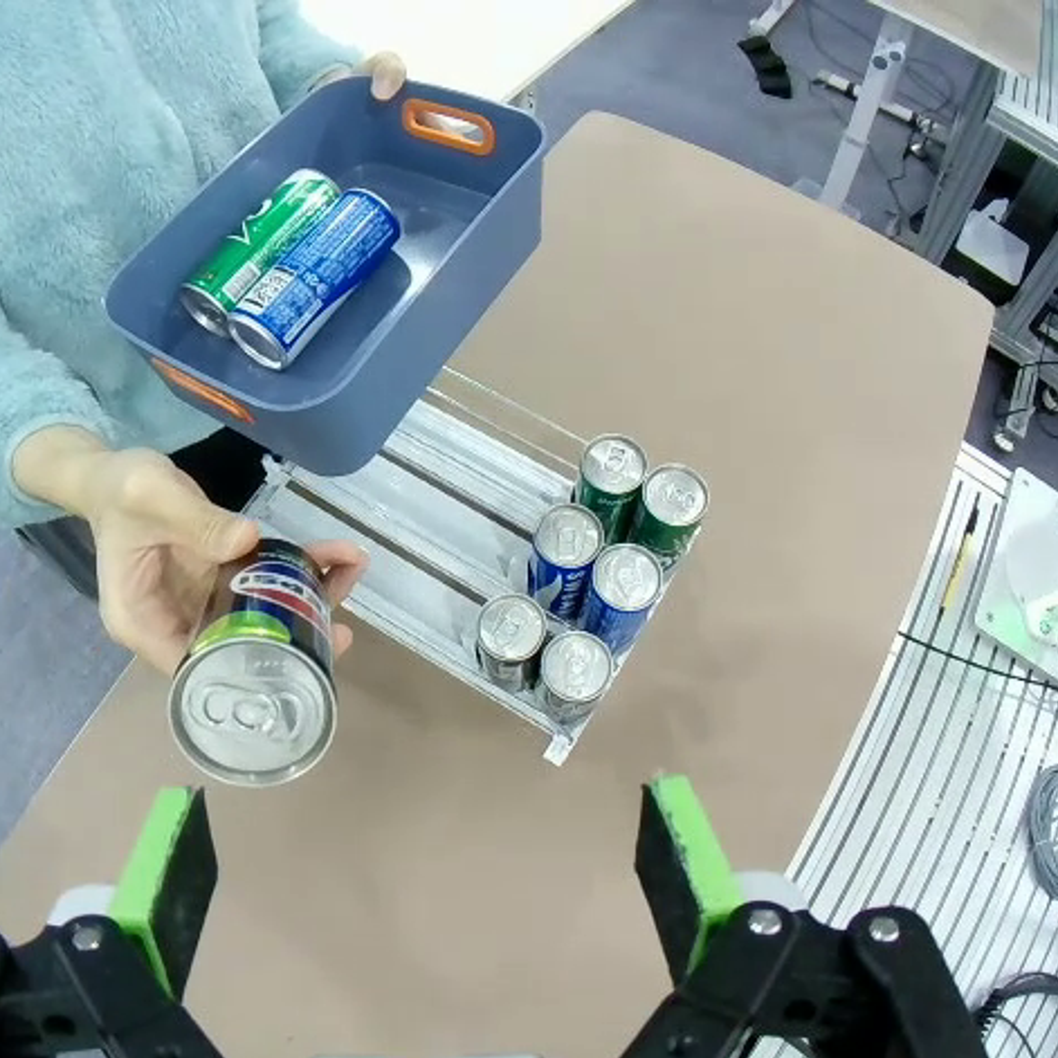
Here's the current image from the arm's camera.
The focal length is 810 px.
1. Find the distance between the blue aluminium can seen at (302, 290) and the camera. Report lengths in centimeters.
49.4 cm.
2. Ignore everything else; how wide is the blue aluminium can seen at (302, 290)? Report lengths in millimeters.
Best guess: 50 mm.
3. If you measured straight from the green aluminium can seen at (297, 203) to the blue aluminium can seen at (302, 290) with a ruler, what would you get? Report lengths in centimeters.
Roughly 8.1 cm in a straight line.
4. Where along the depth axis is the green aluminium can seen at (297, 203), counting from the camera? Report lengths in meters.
About 0.522 m from the camera.
